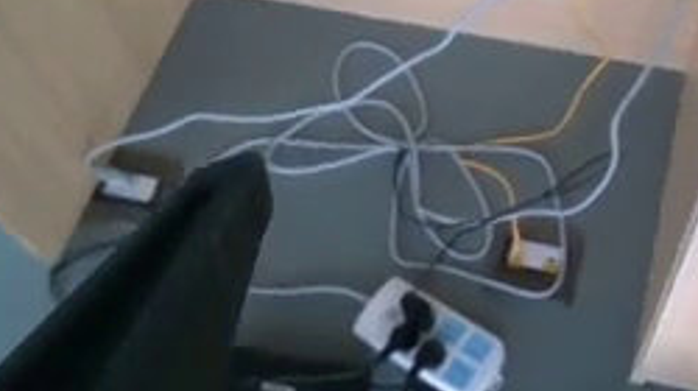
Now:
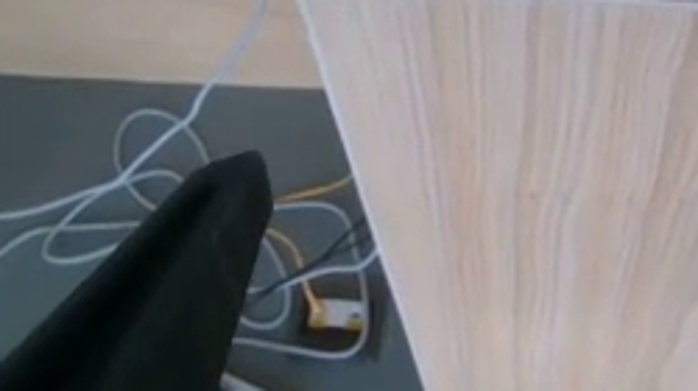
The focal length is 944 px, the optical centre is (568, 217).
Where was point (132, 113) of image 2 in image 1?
[352, 44]
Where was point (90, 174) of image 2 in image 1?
[311, 96]
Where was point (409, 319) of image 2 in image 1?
[697, 247]
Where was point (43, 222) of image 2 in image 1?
[266, 132]
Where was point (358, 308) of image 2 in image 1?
[555, 253]
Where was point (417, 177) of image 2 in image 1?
out of view
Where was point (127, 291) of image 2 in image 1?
on the gripper
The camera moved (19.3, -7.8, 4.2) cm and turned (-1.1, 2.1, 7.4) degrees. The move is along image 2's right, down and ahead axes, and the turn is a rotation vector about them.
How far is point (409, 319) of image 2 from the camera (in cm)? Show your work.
In image 1: (697, 247)
Lens distortion: small
Corrected for the turn = (697, 247) rotated by (1.1, -2.1, -7.4) degrees = (664, 214)
Parallax in x = 664 - 409 = 255 px
Pixels from centre = 664 - 568 = 96 px
Depth = (focal length * move right - pixels from centre * move ahead) / parallax = (944 * 19.3 - 96 * 4.2) / 255 = (18219.2 - 403.2) / 255 = 17816 / 255 = 69.9 cm
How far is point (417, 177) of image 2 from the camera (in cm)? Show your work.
In image 1: out of view, so can't triangulate
Estimated depth ~ 50.8 cm
